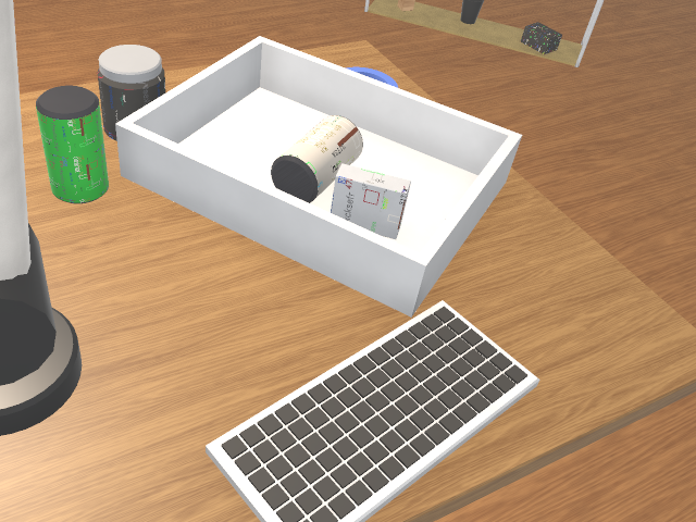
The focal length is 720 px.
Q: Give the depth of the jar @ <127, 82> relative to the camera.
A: ~86.1 centimetres
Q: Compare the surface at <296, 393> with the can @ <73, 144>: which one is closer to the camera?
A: The surface at <296, 393>
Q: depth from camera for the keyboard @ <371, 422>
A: ~64.2 centimetres
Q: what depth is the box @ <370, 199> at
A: ~82.2 centimetres
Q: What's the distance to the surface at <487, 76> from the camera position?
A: ~252.5 centimetres
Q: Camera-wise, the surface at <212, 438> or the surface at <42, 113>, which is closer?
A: The surface at <212, 438>
